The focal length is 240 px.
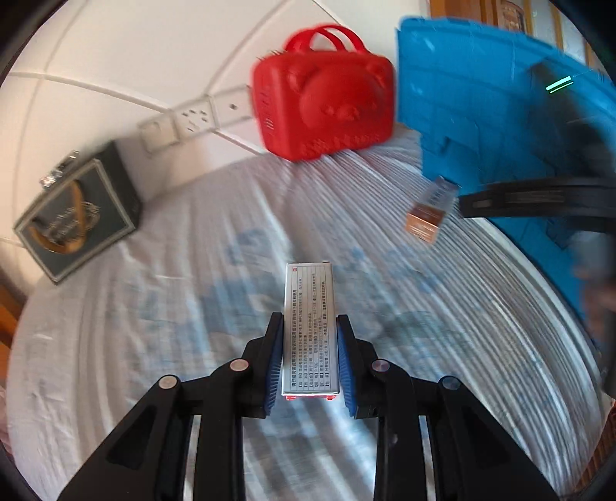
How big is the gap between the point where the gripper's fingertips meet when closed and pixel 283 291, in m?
0.125

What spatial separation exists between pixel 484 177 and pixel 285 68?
0.350 meters

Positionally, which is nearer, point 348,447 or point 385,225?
point 348,447

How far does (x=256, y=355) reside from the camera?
7.9 cm

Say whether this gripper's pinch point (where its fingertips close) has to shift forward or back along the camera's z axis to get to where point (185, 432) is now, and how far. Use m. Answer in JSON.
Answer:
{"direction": "back", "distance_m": 0.082}

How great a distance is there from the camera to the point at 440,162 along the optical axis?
0.328 metres

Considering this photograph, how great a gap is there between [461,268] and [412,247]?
2.77 inches

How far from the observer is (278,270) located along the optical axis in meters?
0.274

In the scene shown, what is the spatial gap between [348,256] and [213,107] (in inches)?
16.25

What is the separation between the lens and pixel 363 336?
210mm

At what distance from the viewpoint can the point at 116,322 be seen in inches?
9.23

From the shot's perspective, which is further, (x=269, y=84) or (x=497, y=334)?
(x=269, y=84)

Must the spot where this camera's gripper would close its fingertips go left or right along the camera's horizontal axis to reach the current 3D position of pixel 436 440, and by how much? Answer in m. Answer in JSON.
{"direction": "right", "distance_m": 0.036}

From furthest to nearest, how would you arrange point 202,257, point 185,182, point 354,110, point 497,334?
point 185,182 → point 354,110 → point 202,257 → point 497,334

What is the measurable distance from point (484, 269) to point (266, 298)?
272 mm

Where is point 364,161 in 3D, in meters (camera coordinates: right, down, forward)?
(0.117, -0.203, 0.444)

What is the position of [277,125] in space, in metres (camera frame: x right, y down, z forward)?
(-0.054, -0.246, 0.377)

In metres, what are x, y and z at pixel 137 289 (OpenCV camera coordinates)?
(-0.240, 0.040, 0.271)

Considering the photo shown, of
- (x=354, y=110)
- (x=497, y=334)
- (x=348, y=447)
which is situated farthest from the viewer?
(x=354, y=110)

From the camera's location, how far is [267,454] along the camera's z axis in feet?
0.467

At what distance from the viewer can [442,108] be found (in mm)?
238

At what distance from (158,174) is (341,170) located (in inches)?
15.43

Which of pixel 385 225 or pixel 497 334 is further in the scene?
pixel 385 225

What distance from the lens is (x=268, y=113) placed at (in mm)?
368

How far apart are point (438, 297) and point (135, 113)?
59.4cm

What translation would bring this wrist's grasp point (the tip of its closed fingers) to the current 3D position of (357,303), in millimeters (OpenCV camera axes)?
(52, 8, 104)

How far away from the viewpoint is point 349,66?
1.054 feet
